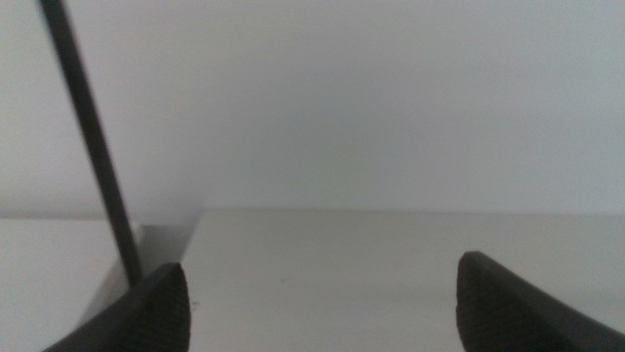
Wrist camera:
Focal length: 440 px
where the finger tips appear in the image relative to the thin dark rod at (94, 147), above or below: below
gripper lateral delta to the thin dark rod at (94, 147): left by 22.5 cm
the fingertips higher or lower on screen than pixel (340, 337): higher
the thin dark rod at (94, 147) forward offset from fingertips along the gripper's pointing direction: 33.4 cm
